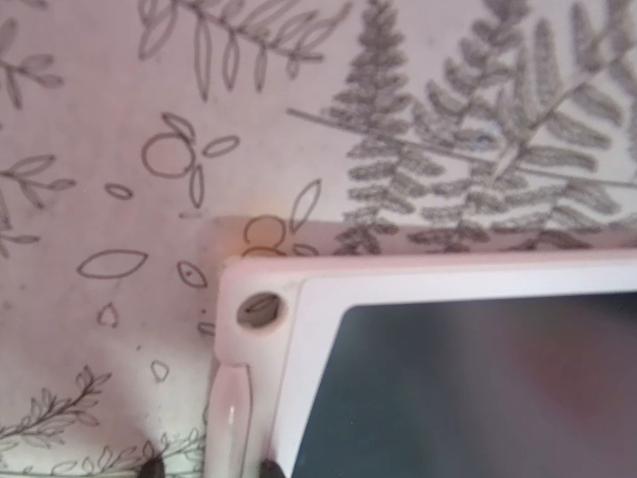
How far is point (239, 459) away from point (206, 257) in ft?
0.154

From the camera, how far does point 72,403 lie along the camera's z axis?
0.073 metres

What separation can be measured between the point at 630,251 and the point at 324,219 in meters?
0.063

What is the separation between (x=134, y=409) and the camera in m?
0.079

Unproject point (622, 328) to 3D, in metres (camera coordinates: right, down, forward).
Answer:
(0.061, 0.017, 0.105)

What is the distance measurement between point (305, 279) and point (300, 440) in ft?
0.133

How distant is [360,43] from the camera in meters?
0.058

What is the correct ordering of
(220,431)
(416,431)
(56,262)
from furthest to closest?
(416,431) > (220,431) > (56,262)

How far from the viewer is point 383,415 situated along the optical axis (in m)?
0.097

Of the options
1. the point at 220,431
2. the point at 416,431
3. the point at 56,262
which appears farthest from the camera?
the point at 416,431

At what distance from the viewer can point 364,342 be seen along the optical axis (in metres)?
0.084

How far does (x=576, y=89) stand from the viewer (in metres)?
0.073

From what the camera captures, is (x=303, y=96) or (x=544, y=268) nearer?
(x=303, y=96)

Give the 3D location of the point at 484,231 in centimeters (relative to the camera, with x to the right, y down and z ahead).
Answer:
(2.8, -0.1, 8.3)

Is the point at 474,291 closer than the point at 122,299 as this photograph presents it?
No

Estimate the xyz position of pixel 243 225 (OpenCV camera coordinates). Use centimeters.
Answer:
(-1.2, -0.2, 6.6)

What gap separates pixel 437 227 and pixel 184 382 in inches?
2.09

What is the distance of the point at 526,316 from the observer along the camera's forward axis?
9.3 cm

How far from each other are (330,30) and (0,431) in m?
0.086

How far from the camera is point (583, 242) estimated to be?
0.307ft

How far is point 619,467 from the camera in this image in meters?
0.145

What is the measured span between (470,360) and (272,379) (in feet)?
0.133
